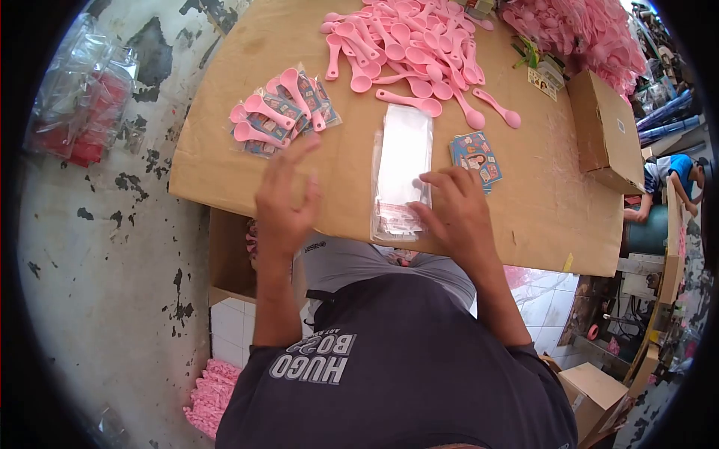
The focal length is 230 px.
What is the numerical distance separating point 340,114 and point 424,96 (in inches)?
5.78

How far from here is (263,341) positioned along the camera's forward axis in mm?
337

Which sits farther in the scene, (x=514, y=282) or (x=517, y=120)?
(x=514, y=282)

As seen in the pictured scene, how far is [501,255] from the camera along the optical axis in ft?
1.16

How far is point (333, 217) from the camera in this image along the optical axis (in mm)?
366

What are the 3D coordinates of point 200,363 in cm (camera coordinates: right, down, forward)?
(-128.3, 111.4, 113.8)

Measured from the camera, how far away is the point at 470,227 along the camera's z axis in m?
0.26

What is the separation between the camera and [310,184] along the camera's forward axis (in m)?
0.27

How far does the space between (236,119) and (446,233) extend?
0.40m

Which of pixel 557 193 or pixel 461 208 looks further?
pixel 557 193

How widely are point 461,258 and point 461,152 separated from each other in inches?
6.82

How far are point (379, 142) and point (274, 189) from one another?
0.612ft

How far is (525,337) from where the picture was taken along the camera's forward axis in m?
0.30

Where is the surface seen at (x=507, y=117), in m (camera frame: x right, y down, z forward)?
(0.268, -0.194, 0.351)

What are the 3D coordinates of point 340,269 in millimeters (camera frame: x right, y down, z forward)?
(-68, 125, 556)

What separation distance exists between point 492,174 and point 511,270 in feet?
1.42

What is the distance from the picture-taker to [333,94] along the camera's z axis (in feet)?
1.20

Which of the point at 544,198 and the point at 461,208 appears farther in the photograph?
the point at 544,198

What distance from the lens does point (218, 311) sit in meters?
1.32

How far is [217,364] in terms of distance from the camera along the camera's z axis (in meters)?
1.24

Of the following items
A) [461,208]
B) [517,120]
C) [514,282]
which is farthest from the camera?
[514,282]

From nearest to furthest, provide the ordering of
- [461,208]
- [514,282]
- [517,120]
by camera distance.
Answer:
[461,208], [517,120], [514,282]

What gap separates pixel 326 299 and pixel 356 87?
1.480 ft
